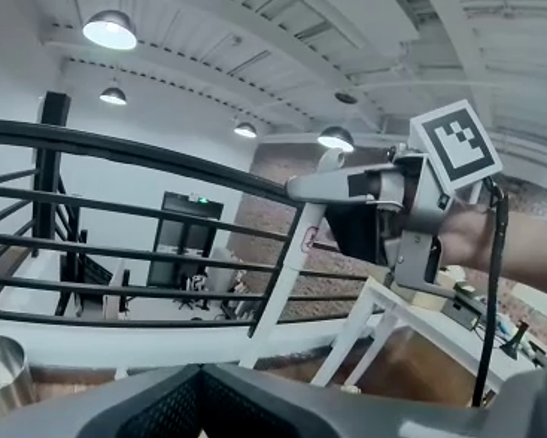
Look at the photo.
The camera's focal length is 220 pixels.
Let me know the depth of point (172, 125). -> 525.3 cm.
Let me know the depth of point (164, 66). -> 336.2 cm.
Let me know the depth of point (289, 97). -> 467.5 cm.
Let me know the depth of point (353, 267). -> 410.6 cm.
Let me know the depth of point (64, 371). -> 53.0 cm.
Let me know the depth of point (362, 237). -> 25.3 cm.
